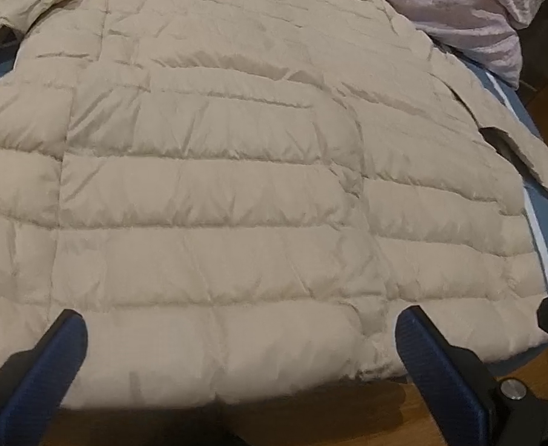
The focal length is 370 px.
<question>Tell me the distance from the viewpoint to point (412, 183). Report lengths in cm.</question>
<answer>29.1 centimetres</answer>
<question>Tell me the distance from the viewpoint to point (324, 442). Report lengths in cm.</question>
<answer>92.0 centimetres</answer>
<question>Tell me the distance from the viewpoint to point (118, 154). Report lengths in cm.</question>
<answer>21.2 centimetres</answer>
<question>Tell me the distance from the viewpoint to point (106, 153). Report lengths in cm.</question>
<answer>21.0 centimetres</answer>
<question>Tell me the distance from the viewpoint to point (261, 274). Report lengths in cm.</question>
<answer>21.0 centimetres</answer>
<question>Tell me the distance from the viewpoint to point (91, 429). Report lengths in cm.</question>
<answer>72.7 centimetres</answer>
